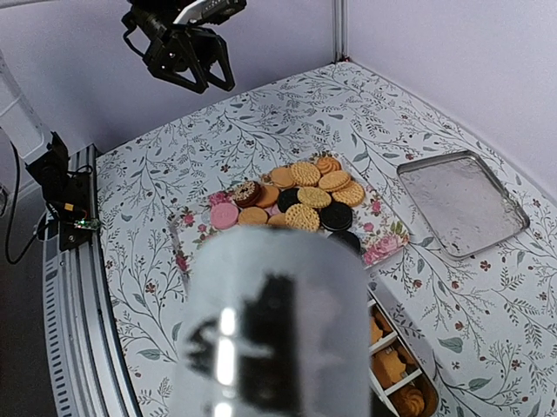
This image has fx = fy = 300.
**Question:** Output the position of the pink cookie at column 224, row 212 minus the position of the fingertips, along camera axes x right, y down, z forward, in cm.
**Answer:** (-8.1, -4.4, 33.7)

